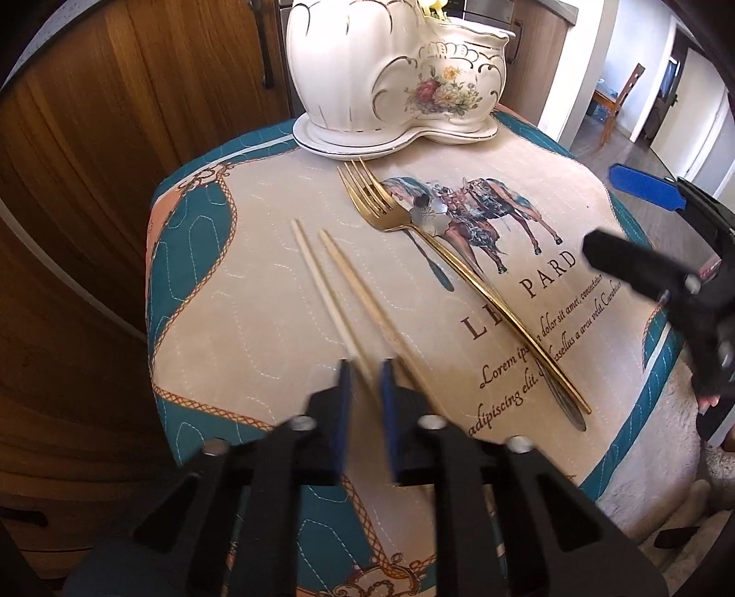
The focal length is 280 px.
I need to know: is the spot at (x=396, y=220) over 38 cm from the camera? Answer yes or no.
no
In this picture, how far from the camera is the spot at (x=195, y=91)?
around 24.4 cm
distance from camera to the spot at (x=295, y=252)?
around 16.1 cm
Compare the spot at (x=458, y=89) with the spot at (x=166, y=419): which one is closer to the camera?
the spot at (x=166, y=419)
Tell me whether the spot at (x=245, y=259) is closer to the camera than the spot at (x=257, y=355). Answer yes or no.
no
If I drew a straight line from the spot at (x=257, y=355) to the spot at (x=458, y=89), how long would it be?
around 21.6 cm
